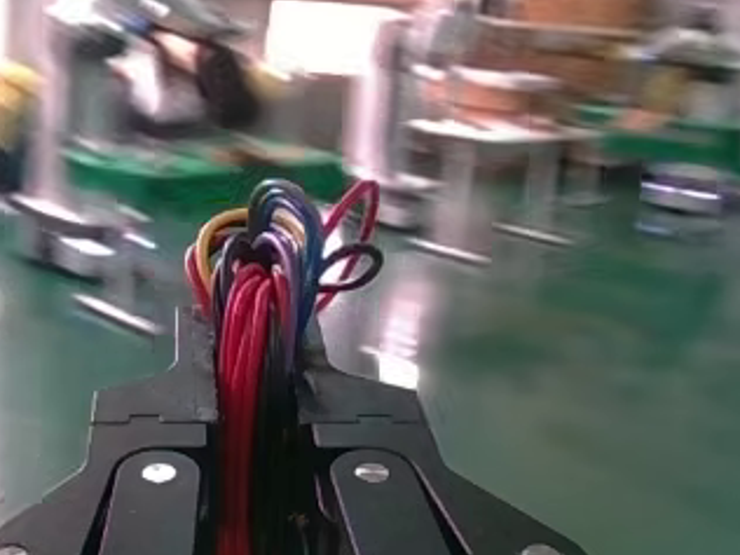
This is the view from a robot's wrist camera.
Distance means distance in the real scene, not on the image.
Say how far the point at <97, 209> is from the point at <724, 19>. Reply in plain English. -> roughly 4.10m
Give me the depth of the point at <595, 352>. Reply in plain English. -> 4.24m or so.
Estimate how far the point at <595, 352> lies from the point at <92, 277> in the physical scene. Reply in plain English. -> Approximately 2.13m.
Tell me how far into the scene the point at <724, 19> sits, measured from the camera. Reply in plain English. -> The point at <724, 19> sits about 6.56m away.
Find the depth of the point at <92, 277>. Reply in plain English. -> Roughly 4.43m from the viewpoint.
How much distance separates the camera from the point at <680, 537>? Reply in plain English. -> 2.88m.
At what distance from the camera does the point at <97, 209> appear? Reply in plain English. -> 4.32m.
